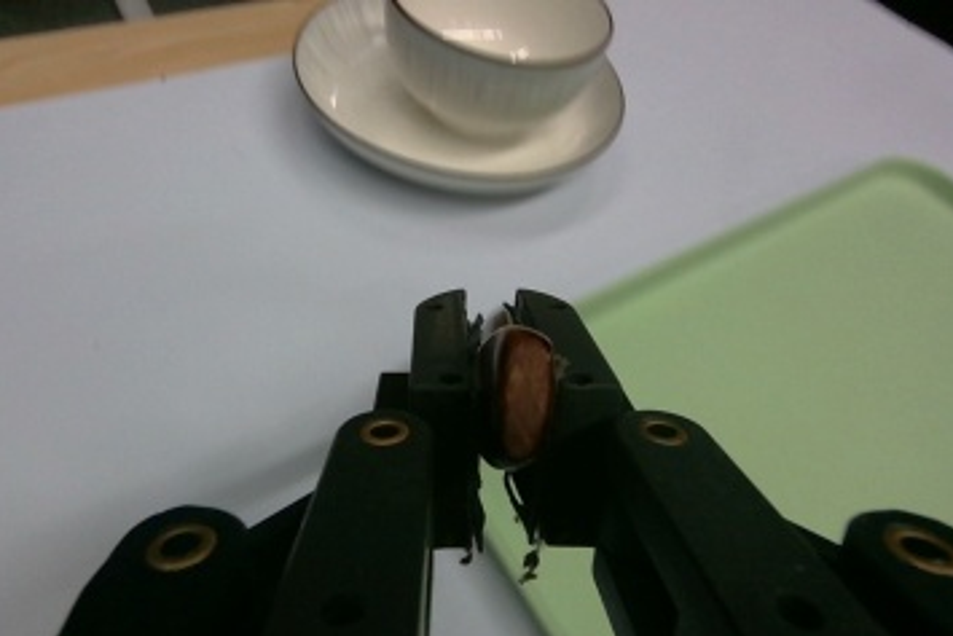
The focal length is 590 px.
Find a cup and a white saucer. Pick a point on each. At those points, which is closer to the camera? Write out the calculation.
Cup: at (500, 60), depth ≈ 25.0 cm
White saucer: at (374, 116), depth ≈ 32.0 cm
Depths: 25.0 < 32.0
Closer: cup
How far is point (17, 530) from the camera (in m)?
0.187
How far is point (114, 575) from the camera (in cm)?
5.4
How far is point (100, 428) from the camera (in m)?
0.210
